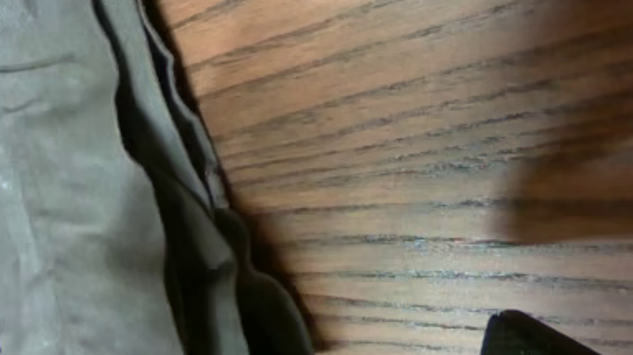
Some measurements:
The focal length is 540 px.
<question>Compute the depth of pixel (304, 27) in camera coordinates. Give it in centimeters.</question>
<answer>about 10.9 centimeters</answer>
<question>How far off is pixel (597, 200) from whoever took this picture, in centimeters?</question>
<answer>about 10.9 centimeters</answer>
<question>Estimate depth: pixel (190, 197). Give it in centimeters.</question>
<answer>about 12.9 centimeters</answer>
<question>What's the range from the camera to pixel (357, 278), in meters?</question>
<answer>about 0.134 meters</answer>
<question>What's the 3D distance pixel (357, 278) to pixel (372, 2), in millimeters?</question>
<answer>about 65 millimeters</answer>
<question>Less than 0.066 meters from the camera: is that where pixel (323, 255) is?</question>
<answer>no</answer>
